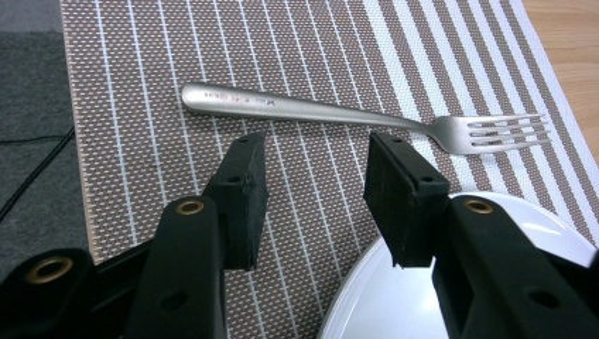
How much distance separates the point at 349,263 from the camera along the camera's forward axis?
140 millimetres

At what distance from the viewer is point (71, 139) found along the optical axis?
26.46 inches

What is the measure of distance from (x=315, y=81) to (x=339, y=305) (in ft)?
0.351

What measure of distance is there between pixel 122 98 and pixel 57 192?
2.213 ft

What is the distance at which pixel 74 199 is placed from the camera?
645 millimetres

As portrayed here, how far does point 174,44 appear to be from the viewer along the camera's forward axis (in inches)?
5.57

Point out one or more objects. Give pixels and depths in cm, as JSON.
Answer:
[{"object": "striped placemat", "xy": [140, 57], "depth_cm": 13.5}, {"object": "steel fork", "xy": [353, 116], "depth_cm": 15.6}]

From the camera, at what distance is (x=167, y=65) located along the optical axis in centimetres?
13.8

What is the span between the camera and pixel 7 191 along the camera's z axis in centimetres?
61.6

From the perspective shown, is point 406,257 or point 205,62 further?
point 205,62

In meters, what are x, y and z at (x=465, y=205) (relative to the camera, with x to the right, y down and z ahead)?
(0.041, 0.009, 0.075)

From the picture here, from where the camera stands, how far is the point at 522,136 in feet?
0.641

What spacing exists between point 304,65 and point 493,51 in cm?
14.6

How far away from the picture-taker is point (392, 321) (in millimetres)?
138

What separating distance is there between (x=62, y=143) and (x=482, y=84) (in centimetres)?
78.0

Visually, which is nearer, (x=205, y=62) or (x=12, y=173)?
(x=205, y=62)

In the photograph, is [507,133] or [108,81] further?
[507,133]

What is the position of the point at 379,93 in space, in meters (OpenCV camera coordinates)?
(0.044, -0.042, 0.170)
